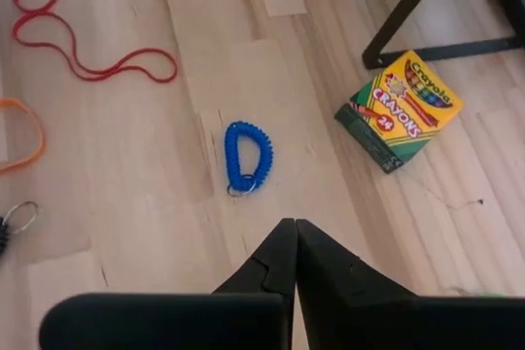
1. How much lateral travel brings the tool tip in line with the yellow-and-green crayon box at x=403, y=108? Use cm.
right by 10.6 cm
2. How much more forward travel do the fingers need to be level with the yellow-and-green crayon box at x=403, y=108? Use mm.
180 mm
